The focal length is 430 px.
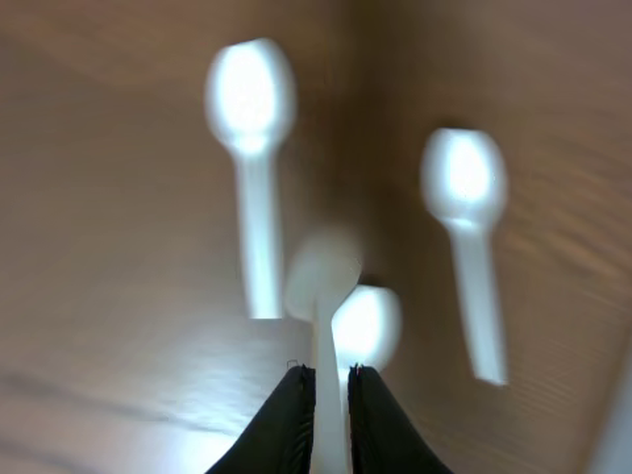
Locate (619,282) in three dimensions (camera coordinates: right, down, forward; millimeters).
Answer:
(211, 32, 290)

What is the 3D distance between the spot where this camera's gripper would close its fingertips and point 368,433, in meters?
0.031

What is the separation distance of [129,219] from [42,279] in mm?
63

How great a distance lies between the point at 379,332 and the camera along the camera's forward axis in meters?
0.275

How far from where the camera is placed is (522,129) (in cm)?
28.2

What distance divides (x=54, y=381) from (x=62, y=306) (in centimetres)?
4.6

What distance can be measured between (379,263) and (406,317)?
0.131ft

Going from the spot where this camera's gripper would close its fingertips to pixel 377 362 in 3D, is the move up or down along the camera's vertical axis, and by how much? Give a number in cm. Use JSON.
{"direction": "down", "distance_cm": 4.8}

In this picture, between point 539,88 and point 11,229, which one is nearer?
point 11,229

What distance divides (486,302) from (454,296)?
0.074 ft

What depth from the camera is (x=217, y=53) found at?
26.7 centimetres

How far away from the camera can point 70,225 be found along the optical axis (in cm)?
26.0

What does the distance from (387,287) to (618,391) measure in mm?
182

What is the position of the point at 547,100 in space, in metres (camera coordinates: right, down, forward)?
(0.156, -0.092, 0.284)

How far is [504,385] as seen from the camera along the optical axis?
284mm

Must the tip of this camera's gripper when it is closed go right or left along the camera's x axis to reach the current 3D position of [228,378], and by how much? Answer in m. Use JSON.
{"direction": "left", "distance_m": 0.056}

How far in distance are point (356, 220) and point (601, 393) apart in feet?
0.692

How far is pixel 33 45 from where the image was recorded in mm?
259

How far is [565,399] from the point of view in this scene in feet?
0.946

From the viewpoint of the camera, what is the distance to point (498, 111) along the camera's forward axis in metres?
0.281

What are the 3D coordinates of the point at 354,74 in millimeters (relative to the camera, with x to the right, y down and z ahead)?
(25, -104, 272)

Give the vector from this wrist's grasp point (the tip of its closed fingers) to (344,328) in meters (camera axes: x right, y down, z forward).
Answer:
(0.017, 0.025, 0.179)

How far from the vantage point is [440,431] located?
0.922 feet
